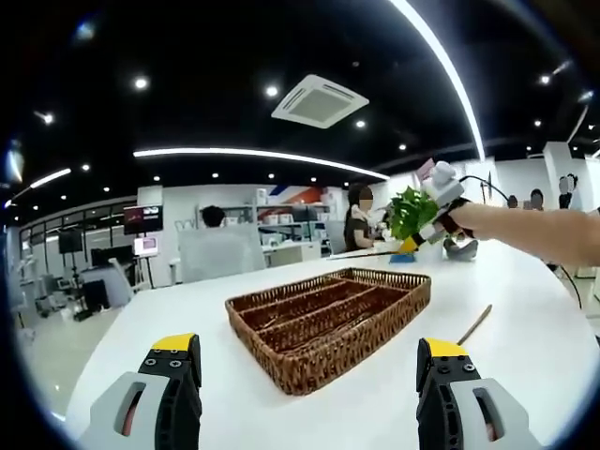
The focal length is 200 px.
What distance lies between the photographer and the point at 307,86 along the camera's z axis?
68.55 inches

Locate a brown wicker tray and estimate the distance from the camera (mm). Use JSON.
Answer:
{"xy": [281, 367], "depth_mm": 162}

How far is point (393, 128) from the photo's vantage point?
9.442 ft

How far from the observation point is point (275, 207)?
497.8cm

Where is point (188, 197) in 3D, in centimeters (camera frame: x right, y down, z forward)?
(-285.0, -107.6, 394.8)

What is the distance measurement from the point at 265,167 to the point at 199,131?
2.188 metres

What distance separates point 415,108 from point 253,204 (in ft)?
13.757

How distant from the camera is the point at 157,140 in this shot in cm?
217.7

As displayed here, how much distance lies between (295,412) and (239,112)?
3050mm

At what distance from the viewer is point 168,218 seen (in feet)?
11.801

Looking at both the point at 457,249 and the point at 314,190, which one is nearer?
the point at 457,249

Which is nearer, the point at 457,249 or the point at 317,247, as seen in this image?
the point at 457,249

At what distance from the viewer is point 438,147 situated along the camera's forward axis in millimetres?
3338

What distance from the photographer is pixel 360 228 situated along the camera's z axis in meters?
1.668

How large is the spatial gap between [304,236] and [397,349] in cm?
414.1

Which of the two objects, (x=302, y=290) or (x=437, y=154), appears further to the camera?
(x=437, y=154)

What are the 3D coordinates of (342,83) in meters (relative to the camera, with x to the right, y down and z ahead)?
(0.399, -1.944, 1.816)

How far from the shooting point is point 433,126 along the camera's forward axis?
256.6cm
